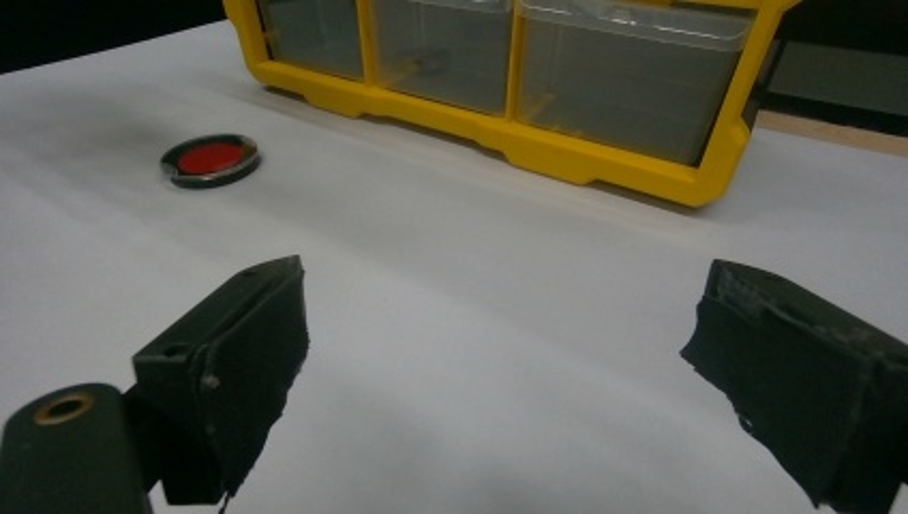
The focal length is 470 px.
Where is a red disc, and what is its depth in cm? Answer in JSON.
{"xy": [208, 157], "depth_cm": 31.2}
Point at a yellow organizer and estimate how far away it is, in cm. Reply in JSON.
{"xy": [594, 86], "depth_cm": 27.0}
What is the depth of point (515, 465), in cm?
16.0
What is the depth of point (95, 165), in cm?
31.8
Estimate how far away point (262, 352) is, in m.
0.077
